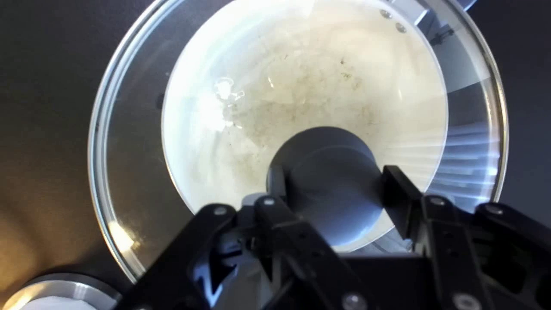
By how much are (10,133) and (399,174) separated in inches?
15.74

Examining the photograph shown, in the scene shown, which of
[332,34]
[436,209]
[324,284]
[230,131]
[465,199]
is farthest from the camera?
[230,131]

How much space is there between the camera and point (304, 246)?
0.300 ft

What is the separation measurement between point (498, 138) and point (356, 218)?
131 mm

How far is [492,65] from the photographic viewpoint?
201 mm

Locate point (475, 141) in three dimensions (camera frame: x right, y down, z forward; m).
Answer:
(0.144, -0.010, 0.230)

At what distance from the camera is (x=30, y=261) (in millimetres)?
388

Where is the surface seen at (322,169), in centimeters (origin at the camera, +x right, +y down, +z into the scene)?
(2.2, 0.7, 15.7)

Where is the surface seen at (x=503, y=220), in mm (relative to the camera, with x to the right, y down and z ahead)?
(80, 23, 112)

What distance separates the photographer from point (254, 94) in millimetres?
347

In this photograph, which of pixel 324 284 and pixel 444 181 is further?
pixel 444 181

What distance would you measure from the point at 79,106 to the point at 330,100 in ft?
0.896

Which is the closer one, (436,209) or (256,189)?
(436,209)

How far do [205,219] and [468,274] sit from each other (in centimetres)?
8.0

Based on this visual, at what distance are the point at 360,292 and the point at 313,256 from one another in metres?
0.018

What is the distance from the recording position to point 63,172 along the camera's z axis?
0.360 m

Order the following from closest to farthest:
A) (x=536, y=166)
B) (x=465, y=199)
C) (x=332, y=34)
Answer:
(x=465, y=199), (x=332, y=34), (x=536, y=166)

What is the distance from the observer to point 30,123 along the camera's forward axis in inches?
13.50

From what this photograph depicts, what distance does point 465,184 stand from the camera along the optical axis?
0.237 m

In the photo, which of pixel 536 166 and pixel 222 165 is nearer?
pixel 222 165

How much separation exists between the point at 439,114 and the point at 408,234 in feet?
0.515

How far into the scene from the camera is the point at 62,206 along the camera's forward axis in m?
0.371

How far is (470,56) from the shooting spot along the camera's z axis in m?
0.209
